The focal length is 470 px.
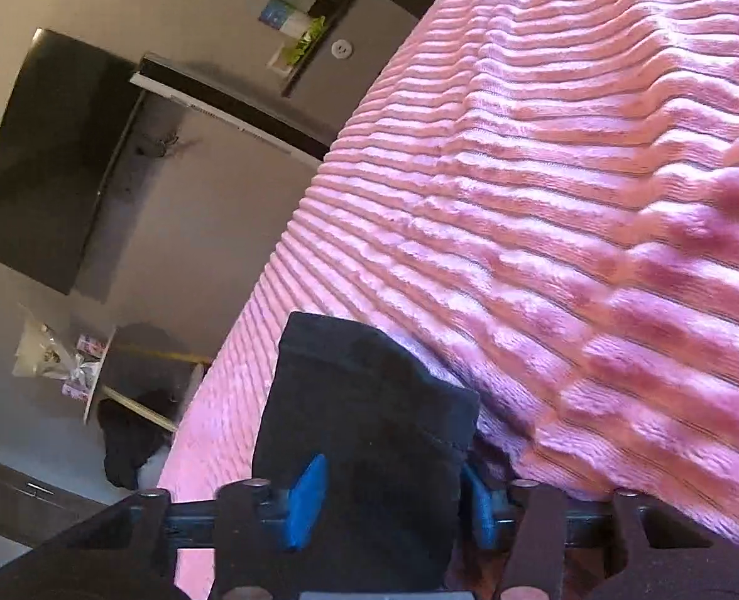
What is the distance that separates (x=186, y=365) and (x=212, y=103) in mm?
1211

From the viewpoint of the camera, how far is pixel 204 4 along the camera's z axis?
1.368 meters

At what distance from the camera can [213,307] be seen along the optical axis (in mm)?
1998

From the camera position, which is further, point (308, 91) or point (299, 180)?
point (299, 180)

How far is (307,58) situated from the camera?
4.012ft

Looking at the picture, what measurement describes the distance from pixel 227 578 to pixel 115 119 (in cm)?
184.4

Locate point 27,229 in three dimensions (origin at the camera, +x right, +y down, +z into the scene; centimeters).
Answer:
(-142.9, -34.3, 157.9)

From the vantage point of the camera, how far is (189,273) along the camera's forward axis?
6.271 feet

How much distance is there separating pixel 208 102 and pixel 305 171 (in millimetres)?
544

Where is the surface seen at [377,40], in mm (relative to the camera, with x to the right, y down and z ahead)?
(17, -754, 1214)

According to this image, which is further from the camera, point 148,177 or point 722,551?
point 148,177

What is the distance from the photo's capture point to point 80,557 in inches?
2.17

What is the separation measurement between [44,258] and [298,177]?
1148 mm

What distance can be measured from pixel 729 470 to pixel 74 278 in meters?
2.140

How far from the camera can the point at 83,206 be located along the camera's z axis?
1599mm

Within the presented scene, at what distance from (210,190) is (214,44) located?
1.912ft

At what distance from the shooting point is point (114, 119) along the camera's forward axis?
1477 millimetres

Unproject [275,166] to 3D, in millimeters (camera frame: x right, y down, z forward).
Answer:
(-367, -529, 1772)

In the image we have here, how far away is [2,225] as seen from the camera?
153.7cm

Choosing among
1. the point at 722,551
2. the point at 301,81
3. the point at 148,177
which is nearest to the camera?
the point at 722,551

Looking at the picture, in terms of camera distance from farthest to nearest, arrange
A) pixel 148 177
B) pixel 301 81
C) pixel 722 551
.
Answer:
pixel 148 177 > pixel 301 81 > pixel 722 551

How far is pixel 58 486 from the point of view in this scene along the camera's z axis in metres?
2.414
